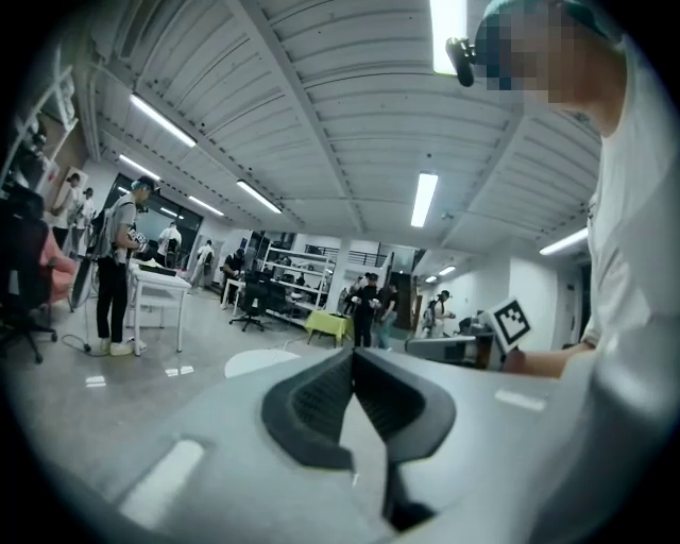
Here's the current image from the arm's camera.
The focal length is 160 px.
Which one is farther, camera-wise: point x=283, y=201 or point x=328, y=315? point x=283, y=201
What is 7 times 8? 56
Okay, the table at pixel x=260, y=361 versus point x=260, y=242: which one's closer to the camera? table at pixel x=260, y=361
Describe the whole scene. Dark gripper jaws point out over a pale, shiny surface, and a person in a white top stands close on the right near a black and white square marker. Behind them, several people stand around a room with white tables, office chairs and shelves. Long strip lights hang from a ribbed white ceiling.
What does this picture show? A fisheye view from a gripper over a pale surface, with a person in a white shirt close by on the right and other people standing around a large, brightly lit room.
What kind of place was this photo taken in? A large indoor workshop or lab
